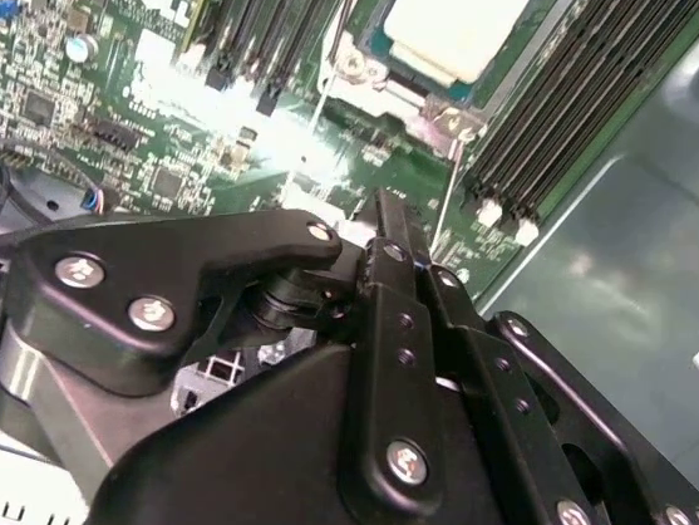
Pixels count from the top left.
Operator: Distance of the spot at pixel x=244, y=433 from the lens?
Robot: About 6.4 cm.
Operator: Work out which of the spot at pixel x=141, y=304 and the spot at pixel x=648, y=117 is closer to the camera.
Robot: The spot at pixel x=141, y=304, it seems.
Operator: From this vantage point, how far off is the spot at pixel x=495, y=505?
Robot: Around 7.3 cm.
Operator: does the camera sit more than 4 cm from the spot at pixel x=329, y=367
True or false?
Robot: true
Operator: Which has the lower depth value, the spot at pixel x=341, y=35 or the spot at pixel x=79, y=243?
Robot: The spot at pixel x=79, y=243, I think.
